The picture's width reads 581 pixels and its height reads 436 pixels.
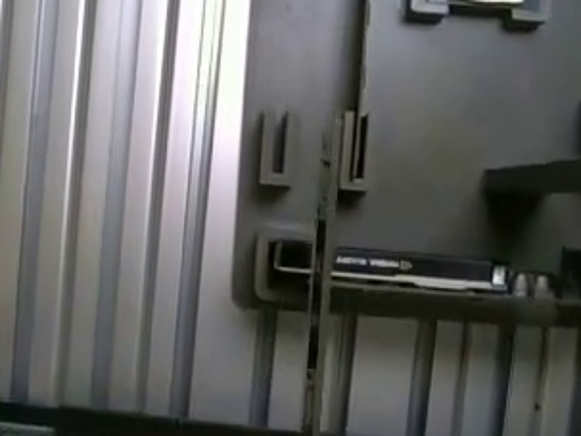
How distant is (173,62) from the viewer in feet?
1.187

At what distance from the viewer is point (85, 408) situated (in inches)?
14.02

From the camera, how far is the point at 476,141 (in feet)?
1.203

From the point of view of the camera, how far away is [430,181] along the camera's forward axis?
0.364 m

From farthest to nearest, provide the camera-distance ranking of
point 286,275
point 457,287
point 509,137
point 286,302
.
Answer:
point 509,137, point 286,302, point 286,275, point 457,287

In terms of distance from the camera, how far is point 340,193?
36.0 cm

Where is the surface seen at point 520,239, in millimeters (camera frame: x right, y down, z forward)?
(110, 11, 368)

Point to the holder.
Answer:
[434,131]

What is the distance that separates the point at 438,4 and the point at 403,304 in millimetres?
139

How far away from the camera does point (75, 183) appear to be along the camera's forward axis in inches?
14.05

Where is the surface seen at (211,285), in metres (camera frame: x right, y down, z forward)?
(-0.038, 0.033, 0.364)

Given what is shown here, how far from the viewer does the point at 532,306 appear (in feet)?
1.212

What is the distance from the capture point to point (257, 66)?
36.0cm

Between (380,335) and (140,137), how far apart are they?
0.496 ft

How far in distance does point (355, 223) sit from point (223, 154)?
71mm

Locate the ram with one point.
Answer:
[317, 340]

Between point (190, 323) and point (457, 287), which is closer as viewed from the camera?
point (457, 287)

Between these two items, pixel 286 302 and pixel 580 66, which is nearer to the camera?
pixel 286 302

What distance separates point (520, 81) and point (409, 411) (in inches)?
6.62
